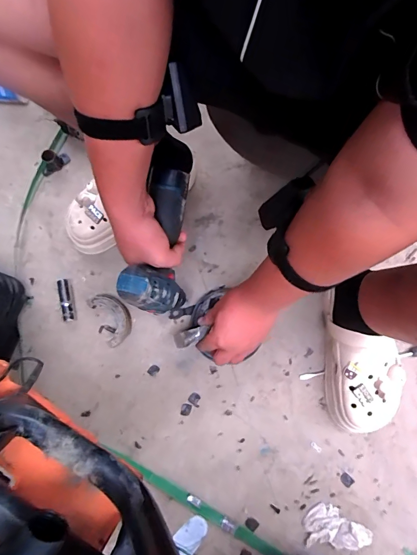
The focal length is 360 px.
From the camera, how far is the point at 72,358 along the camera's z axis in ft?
2.143

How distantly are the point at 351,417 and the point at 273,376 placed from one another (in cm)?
13.9

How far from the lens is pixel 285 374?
25.28 inches

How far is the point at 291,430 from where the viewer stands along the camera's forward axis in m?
0.624

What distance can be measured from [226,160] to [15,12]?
1.559ft

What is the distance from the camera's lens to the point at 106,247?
693 mm

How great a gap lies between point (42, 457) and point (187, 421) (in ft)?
0.847

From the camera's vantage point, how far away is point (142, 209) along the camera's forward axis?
0.424 meters

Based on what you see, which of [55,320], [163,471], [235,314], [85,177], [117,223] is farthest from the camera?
[85,177]

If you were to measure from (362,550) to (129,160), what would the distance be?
2.255 ft

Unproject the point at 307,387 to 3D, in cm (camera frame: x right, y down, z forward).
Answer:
(17.3, 19.3, 63.4)

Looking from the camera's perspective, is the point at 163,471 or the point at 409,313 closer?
the point at 409,313

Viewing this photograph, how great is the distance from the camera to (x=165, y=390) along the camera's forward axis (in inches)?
25.46

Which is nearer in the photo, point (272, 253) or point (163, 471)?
point (272, 253)

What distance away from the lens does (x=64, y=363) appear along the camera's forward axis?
650 mm

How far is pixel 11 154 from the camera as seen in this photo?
2.509 ft

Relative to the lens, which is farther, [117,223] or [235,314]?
[235,314]

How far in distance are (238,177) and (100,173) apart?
0.405 meters

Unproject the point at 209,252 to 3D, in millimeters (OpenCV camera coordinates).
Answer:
(1, -49, 692)

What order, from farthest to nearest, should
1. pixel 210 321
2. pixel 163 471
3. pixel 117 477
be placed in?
1. pixel 163 471
2. pixel 210 321
3. pixel 117 477

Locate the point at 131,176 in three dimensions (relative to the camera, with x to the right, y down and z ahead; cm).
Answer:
(-8.1, -10.6, 38.0)

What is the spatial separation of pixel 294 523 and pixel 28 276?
643 mm

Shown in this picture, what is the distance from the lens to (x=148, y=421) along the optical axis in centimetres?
63.3
